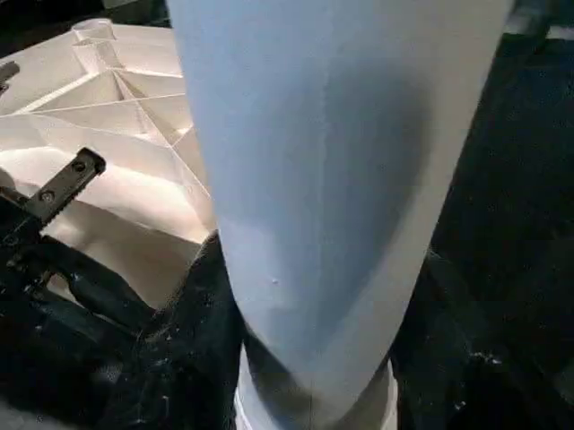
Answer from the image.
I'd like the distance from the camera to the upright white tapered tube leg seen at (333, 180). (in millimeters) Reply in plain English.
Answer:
The camera sees the upright white tapered tube leg seen at (333, 180) at a depth of 50 mm.
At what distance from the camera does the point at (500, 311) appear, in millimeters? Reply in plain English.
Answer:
In camera coordinates, the point at (500, 311) has a depth of 215 mm.
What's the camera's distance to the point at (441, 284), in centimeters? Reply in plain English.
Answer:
The estimated depth of the point at (441, 284) from the camera is 6.8 cm.
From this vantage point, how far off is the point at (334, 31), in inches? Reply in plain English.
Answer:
From the viewpoint of this photo, the point at (334, 31) is 1.5 in away.
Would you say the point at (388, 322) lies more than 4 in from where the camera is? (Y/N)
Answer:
N
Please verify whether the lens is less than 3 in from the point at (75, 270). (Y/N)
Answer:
N
